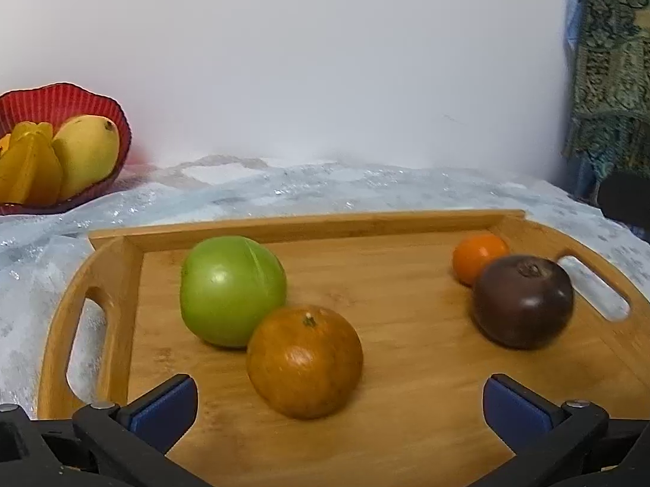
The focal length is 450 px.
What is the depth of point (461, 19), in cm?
59.2
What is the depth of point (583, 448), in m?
0.077
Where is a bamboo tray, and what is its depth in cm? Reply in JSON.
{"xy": [413, 433], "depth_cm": 20.5}
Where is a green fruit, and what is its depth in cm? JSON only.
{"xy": [231, 279], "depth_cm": 21.3}
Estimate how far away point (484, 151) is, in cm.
72.5
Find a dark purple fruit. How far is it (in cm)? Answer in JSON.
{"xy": [522, 298], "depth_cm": 24.4}
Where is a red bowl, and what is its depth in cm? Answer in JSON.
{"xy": [56, 102], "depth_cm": 45.9}
